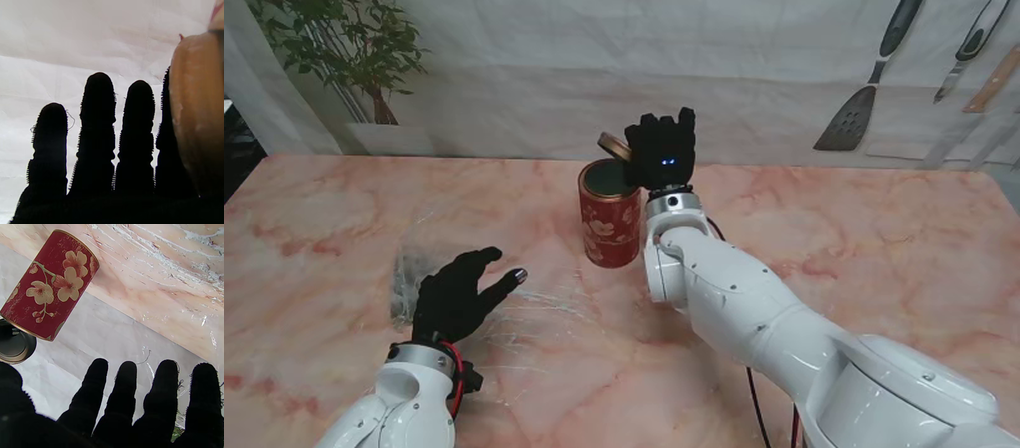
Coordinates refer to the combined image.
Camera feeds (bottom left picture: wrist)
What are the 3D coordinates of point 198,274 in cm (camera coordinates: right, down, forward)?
(10.4, -7.4, 20.9)

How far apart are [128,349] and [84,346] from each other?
13.6cm

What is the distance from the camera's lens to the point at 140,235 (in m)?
0.201

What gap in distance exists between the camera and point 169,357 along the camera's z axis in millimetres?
544

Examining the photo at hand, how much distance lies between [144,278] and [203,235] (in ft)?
0.432

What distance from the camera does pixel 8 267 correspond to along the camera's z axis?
54.5cm

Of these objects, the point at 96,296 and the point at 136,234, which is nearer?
the point at 136,234

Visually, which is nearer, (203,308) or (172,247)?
(172,247)

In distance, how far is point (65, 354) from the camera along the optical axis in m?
0.506

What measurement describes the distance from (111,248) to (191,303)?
150 mm

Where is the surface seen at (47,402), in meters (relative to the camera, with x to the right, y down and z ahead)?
(-0.184, 0.191, 0.476)

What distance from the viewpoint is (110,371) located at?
1.676 feet

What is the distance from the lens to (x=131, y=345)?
0.537m

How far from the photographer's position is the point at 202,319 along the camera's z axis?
31.1cm

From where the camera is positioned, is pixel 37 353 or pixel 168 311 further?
pixel 37 353

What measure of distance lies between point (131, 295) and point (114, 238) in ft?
0.543

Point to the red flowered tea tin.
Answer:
[49,284]

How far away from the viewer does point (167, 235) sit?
0.591 ft
